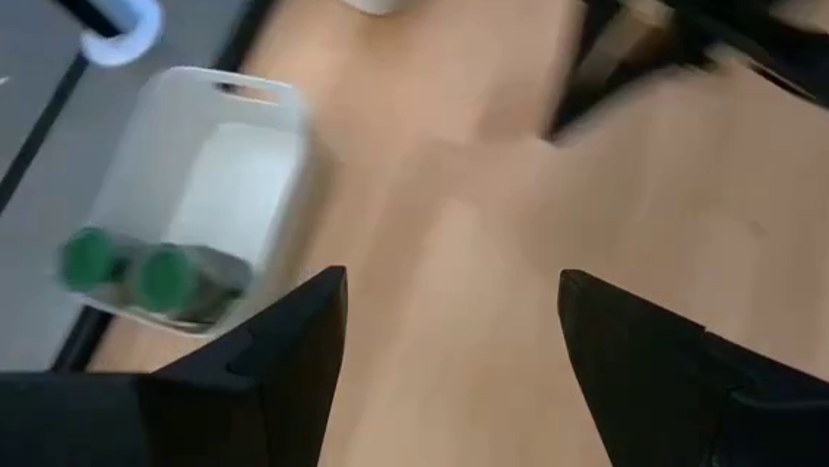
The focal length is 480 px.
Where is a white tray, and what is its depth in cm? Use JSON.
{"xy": [205, 180], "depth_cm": 43.5}
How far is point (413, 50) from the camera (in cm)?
44.6
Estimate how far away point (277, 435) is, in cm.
6.5
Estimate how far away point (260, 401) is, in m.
0.060
